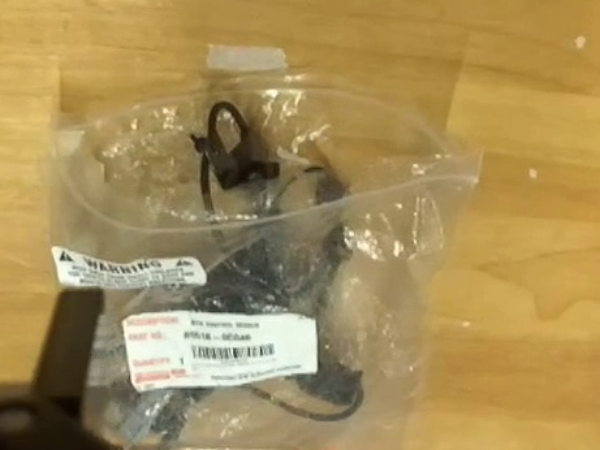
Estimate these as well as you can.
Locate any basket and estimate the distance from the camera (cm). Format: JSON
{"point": null, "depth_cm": null}
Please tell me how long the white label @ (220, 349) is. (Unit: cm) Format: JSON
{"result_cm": 11.5}
